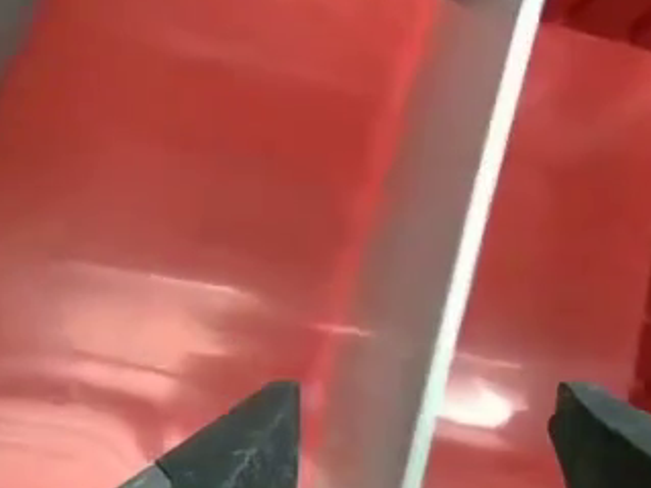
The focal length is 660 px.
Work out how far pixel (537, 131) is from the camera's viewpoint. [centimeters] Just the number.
28.9

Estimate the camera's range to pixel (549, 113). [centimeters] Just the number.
29.1

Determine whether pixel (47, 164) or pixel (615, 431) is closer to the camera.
pixel (615, 431)

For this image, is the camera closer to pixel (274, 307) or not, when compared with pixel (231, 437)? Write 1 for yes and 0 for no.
0

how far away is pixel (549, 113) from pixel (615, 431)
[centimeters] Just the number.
23.4

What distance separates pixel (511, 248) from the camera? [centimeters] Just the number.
27.9

